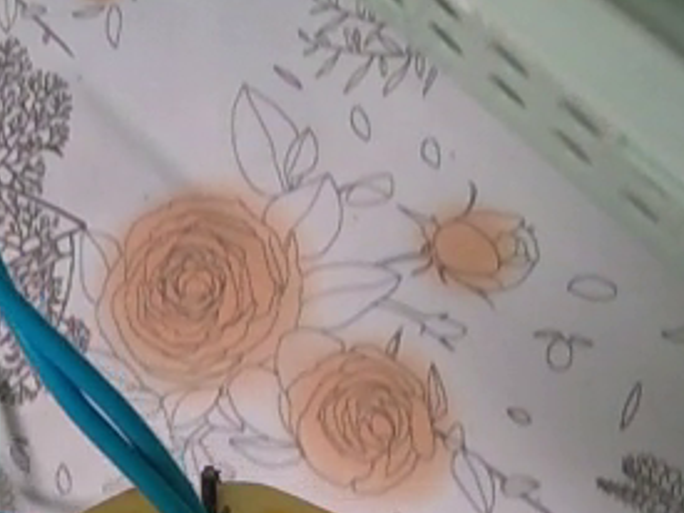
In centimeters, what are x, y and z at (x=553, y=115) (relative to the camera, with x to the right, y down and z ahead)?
(3.5, -2.4, 16.9)

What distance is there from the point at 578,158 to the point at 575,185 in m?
0.014

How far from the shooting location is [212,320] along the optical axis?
0.645 ft

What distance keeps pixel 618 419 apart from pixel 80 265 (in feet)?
0.354

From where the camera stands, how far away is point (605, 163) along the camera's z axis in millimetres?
167

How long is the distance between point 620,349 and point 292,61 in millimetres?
86

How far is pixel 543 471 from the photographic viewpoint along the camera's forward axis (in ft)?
0.607

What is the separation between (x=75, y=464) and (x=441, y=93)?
105 mm

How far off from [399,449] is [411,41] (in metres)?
0.080

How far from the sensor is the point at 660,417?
0.608 ft

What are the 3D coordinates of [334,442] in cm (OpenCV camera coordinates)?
(-0.2, 3.5, 18.9)

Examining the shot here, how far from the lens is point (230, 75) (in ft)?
0.681

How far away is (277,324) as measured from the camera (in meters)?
0.195

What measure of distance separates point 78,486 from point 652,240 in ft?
0.385

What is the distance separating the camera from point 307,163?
202mm

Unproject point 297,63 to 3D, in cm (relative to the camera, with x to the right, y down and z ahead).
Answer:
(-1.0, -4.1, 20.7)

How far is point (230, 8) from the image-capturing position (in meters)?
0.211

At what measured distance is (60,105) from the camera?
21.0 centimetres
